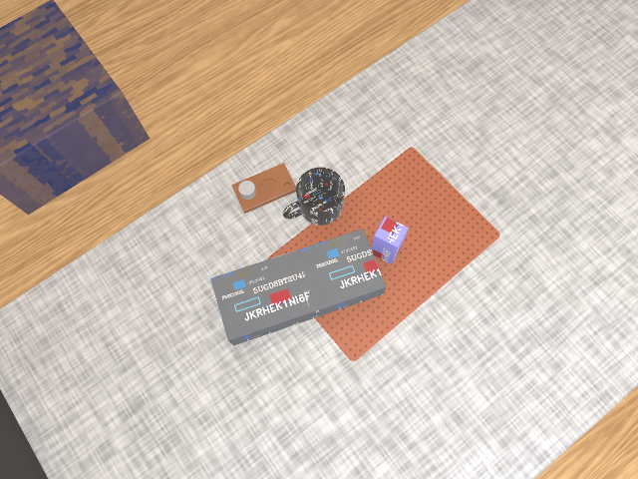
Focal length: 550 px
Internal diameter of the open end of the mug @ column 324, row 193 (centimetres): 6.9
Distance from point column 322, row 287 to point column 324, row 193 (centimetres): 18.2
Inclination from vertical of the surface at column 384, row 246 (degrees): 1
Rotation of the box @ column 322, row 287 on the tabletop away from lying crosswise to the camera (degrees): 19
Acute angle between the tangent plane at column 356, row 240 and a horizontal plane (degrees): 0
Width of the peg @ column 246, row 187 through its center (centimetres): 2.7
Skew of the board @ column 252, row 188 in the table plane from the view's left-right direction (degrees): 25
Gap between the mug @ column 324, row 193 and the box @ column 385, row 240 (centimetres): 7.3
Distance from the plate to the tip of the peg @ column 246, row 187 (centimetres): 1.7
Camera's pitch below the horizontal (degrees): 70
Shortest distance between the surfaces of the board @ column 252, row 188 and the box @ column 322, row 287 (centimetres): 10.6
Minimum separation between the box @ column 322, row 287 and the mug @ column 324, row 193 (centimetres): 4.0
